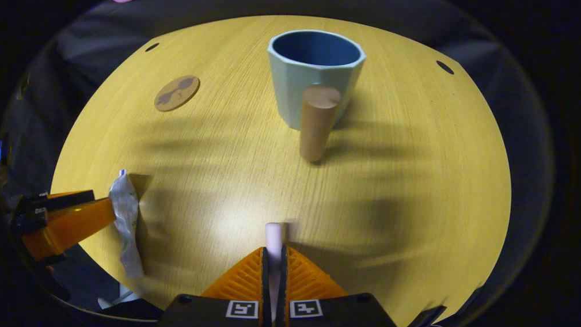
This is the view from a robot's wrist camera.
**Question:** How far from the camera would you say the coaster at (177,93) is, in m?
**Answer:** around 0.235 metres

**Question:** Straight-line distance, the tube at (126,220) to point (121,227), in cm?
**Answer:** around 1.3 centimetres

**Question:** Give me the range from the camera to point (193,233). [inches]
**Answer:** around 6.6 inches

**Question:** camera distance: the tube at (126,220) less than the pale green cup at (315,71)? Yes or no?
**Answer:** no

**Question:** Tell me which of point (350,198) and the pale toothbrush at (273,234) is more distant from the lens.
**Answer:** point (350,198)

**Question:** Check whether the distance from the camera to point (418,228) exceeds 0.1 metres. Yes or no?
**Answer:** yes

